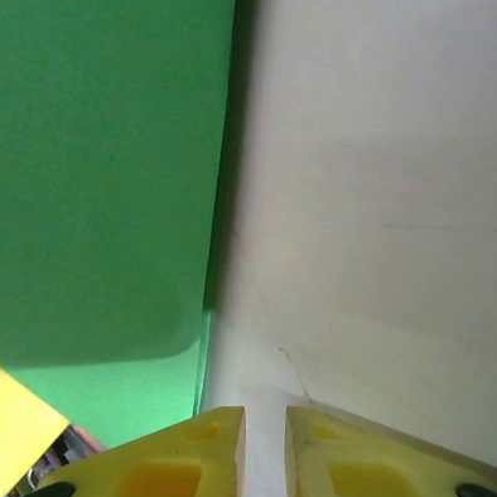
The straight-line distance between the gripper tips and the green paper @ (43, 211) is 2 inches.
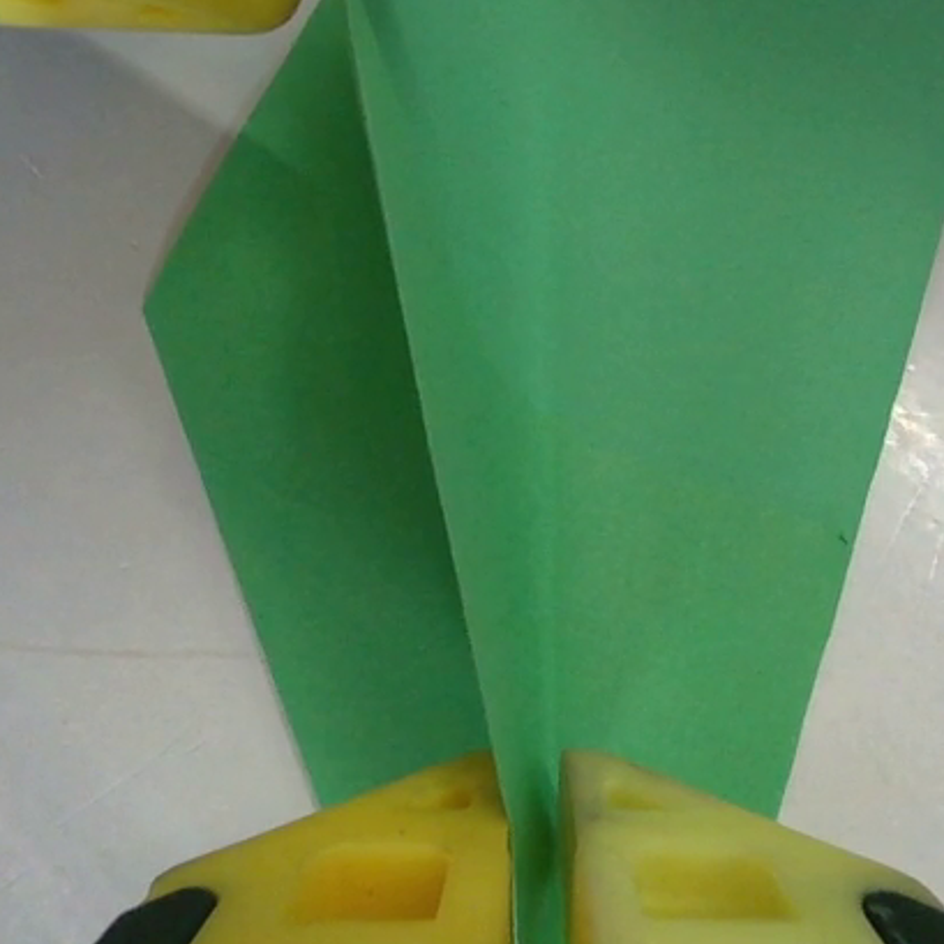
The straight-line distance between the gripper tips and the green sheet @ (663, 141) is 3 inches.
